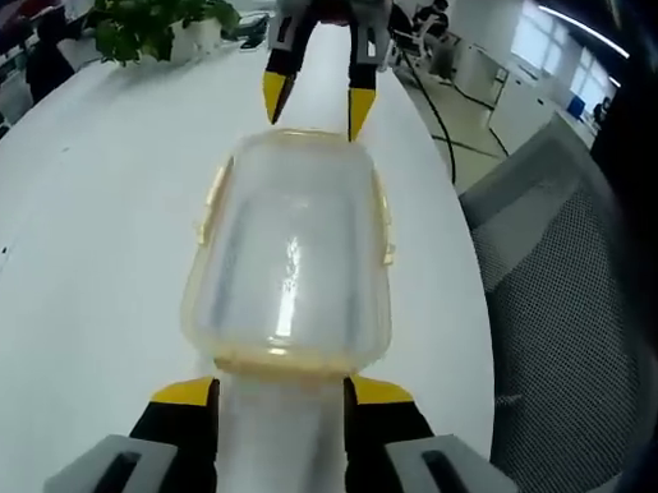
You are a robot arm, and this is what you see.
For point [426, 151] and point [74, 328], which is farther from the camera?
point [426, 151]
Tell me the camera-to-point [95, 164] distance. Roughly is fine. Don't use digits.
twenty-six centimetres
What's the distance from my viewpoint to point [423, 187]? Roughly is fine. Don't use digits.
thirty-one centimetres
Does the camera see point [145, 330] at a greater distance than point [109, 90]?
nope
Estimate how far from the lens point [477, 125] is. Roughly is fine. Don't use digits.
two hundred fifty-two centimetres
